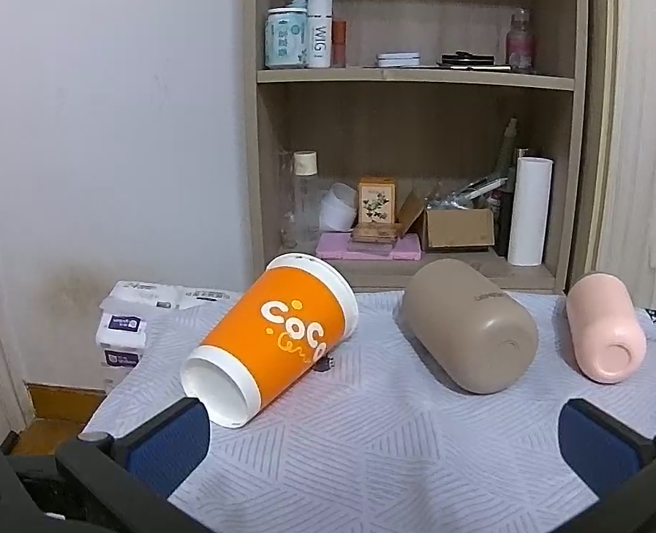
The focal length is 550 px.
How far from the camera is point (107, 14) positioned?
104.8 cm

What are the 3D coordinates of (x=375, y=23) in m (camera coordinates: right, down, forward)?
(0.083, -0.459, 0.958)

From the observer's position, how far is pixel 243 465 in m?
0.33

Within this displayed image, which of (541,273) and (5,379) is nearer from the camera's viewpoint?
(541,273)

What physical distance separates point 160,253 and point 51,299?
0.36 metres

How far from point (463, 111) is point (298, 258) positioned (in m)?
0.69

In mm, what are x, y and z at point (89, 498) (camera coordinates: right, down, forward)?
(-39, 37, 76)

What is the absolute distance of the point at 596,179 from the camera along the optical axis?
0.71 m

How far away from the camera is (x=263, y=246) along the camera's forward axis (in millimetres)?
863

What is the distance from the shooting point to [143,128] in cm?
113.3

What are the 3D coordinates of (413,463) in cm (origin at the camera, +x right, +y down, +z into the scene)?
(5.3, 12.5, 32.7)

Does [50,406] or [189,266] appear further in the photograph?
[50,406]

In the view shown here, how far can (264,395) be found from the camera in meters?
0.36

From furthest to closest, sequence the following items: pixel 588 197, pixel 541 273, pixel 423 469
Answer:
1. pixel 541 273
2. pixel 588 197
3. pixel 423 469

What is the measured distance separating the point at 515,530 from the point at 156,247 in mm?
1105

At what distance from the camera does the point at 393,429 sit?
1.191 ft

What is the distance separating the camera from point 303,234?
98.7 cm

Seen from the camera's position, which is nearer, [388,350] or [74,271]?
[388,350]

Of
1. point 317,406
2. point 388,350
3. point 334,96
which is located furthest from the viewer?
point 334,96

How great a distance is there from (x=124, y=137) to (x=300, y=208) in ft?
1.57

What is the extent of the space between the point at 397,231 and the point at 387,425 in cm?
61.2

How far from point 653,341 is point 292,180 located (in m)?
0.66

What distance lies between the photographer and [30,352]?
137.4cm
